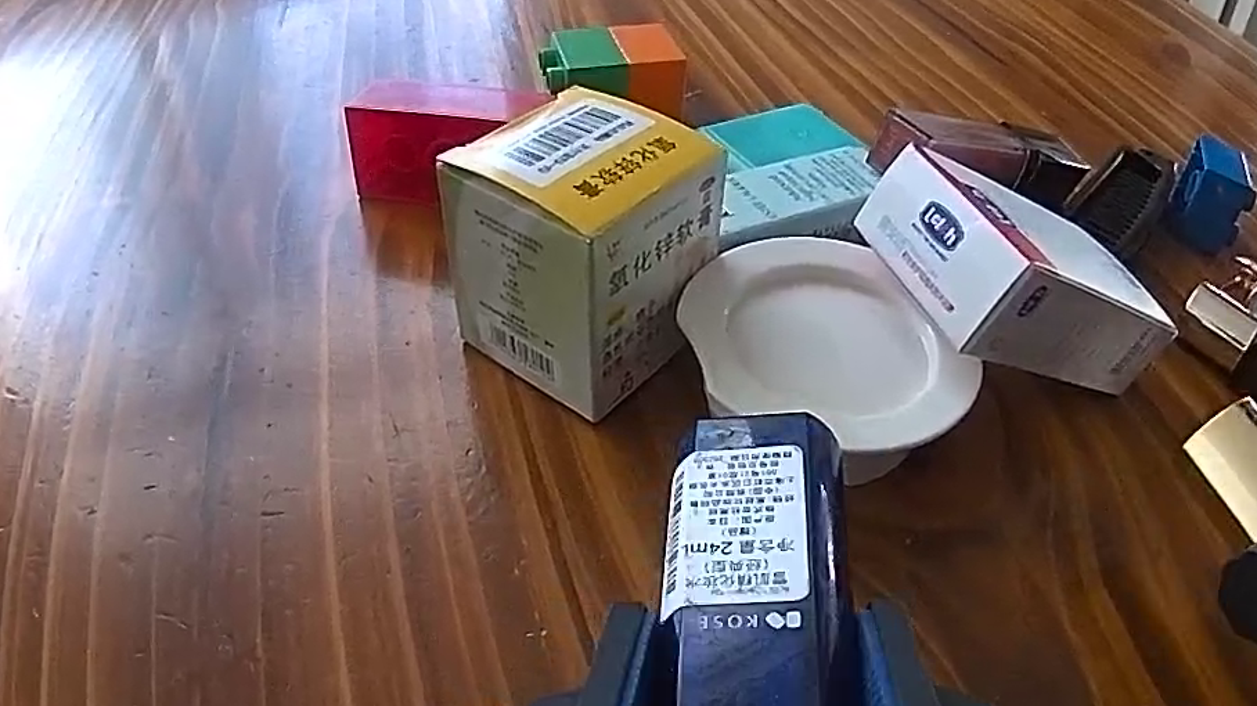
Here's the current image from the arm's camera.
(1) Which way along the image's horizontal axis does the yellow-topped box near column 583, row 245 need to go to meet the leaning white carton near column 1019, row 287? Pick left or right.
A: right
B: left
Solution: A
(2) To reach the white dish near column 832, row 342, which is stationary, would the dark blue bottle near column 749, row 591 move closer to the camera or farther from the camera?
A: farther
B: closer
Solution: A
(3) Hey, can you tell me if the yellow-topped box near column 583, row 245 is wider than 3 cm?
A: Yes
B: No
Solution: A
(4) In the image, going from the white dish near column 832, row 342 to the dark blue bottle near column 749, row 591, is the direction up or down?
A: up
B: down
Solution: B
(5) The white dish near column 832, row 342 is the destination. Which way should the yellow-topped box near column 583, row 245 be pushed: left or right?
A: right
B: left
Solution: A
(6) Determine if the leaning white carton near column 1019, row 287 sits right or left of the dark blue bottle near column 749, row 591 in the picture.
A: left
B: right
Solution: B
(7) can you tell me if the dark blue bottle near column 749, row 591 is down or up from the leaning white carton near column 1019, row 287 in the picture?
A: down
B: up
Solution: A
